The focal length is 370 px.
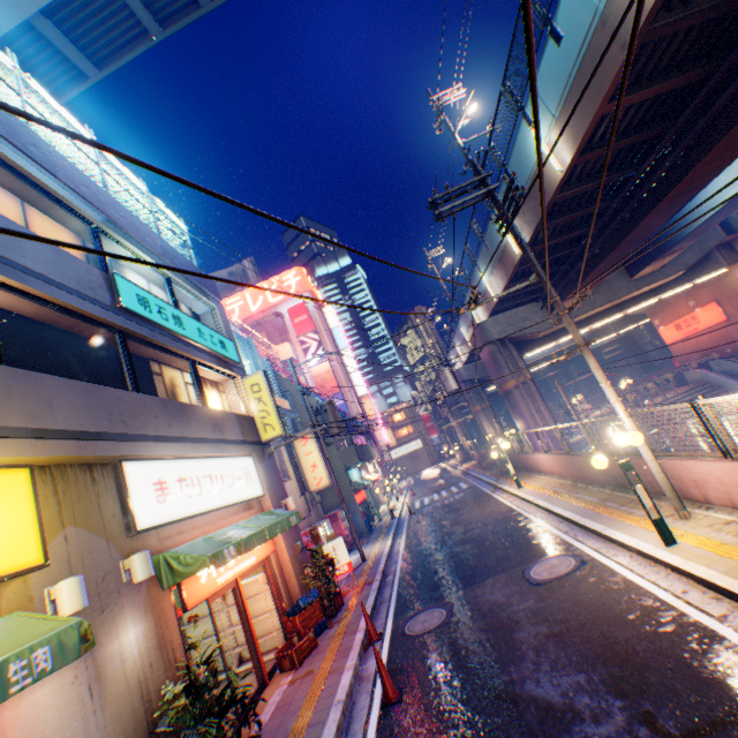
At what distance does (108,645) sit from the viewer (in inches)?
207

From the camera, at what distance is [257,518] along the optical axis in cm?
1020

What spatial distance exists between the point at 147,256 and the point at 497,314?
20533 mm

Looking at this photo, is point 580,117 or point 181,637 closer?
point 181,637

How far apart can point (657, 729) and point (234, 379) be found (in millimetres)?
13008

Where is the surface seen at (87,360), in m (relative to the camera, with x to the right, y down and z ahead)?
(-5.86, -0.18, 7.66)

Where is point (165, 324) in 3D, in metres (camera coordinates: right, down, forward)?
(-5.41, -1.18, 9.80)

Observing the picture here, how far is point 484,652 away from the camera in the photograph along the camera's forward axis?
6551 mm

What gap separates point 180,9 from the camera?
1642cm

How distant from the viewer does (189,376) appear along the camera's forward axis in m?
11.3

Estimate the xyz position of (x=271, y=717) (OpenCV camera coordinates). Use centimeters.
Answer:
(-184, 657, 695)

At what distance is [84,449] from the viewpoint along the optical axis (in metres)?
5.91

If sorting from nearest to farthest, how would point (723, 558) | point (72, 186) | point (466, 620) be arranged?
point (723, 558) < point (466, 620) < point (72, 186)

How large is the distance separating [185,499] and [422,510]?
19074mm

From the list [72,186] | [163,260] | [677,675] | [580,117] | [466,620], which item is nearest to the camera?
[677,675]

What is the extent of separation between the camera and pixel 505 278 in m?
18.7

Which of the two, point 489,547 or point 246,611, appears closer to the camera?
point 246,611

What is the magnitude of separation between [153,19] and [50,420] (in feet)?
65.8

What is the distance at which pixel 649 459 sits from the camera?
8.06 metres

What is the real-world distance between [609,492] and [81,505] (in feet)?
43.5

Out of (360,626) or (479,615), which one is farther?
(360,626)

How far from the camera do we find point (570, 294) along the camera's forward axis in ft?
66.6

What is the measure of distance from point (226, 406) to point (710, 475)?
515 inches
